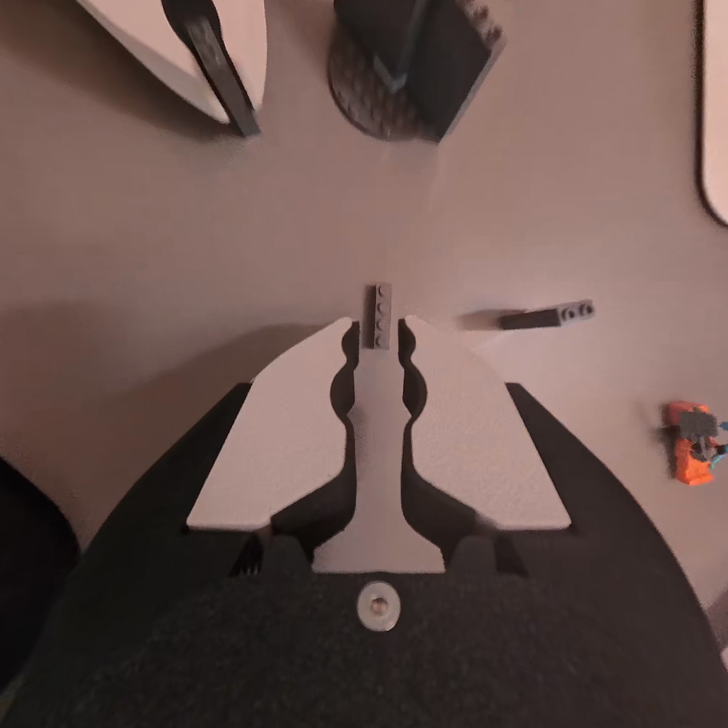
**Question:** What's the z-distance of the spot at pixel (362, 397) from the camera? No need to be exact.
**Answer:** The depth is 19 centimeters.

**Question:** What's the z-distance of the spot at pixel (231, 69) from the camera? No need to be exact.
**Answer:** The depth is 14 centimeters.

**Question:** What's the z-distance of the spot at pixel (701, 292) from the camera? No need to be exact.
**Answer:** The depth is 20 centimeters.

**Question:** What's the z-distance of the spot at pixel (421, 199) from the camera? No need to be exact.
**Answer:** The depth is 18 centimeters.

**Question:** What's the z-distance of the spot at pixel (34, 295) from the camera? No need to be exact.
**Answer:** The depth is 17 centimeters.

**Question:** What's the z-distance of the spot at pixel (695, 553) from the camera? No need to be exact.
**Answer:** The depth is 21 centimeters.

